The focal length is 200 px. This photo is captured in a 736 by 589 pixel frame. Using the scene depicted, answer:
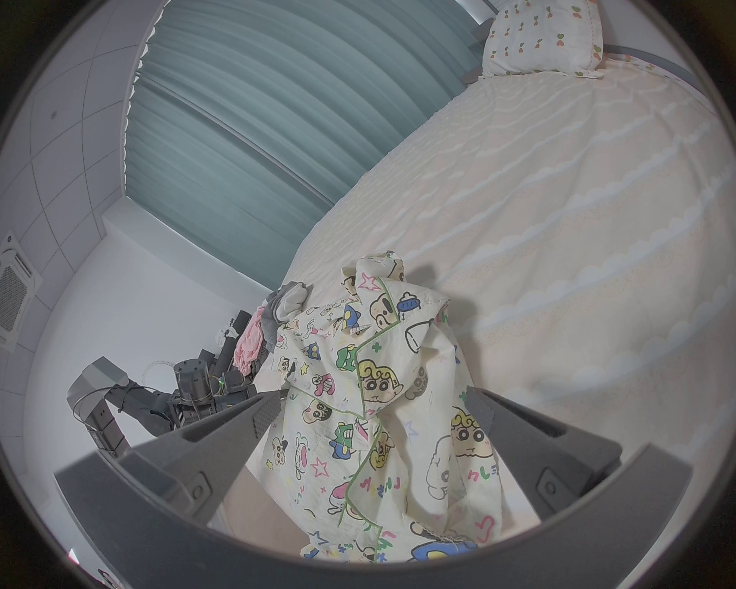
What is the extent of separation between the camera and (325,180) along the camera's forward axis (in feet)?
4.674

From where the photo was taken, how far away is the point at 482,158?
284 millimetres

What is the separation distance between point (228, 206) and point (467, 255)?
7.266 feet

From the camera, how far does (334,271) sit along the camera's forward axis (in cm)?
56.8

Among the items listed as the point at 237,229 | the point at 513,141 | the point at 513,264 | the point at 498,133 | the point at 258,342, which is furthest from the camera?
the point at 237,229

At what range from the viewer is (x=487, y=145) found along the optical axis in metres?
0.289

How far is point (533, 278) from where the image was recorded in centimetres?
14.9

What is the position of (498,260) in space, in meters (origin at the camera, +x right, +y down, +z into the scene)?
(0.141, -0.036, 0.187)

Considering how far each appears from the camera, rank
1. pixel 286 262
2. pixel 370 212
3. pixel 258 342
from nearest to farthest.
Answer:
1. pixel 370 212
2. pixel 258 342
3. pixel 286 262

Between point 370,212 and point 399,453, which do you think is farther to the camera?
point 370,212

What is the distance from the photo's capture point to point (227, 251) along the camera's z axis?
6.883ft

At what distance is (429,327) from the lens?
157 mm

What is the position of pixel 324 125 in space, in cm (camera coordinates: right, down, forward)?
(-29.3, -115.9, 108.8)

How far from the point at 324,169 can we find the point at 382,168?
74.8 centimetres

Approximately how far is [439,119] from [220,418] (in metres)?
1.042

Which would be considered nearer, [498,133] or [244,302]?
[498,133]

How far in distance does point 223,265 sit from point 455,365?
2901 millimetres

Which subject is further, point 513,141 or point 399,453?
point 513,141

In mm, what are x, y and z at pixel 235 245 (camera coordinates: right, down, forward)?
(-1543, -571, 2026)

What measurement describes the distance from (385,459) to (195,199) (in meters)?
2.547

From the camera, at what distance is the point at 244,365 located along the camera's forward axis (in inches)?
26.98

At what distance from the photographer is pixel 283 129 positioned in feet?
3.602

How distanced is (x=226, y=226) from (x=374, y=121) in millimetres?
1800
